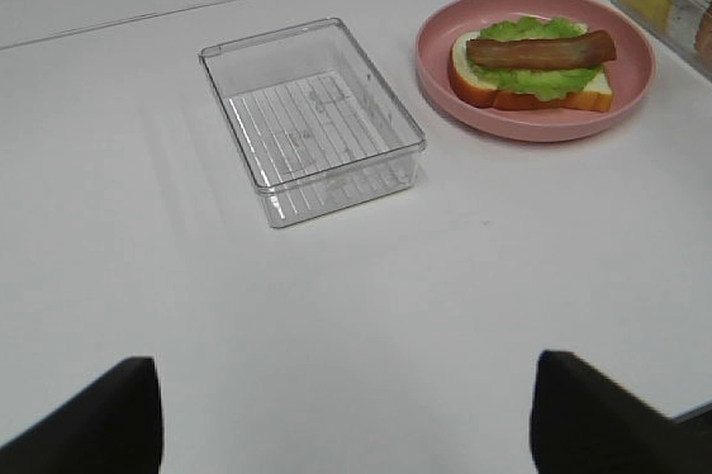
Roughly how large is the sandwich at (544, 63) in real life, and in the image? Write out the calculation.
Physical size ≈ 13.1 cm
Opposite edges: (449, 62), (602, 64)
Size in pixels = sqrt((602 - 449)^2 + (64 - 62)^2) = 153 px
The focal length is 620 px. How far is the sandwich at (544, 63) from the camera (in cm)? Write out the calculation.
Depth = focal length * physical size / size in pixels = 620 * 13.1 / 153 = 53.1 cm
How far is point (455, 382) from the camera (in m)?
0.389
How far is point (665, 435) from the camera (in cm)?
8.7
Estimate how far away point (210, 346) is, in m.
0.410
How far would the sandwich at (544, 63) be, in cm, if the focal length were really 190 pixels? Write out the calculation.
Depth = focal length * physical size / size in pixels = 190 * 13.1 / 153 = 16.3 cm
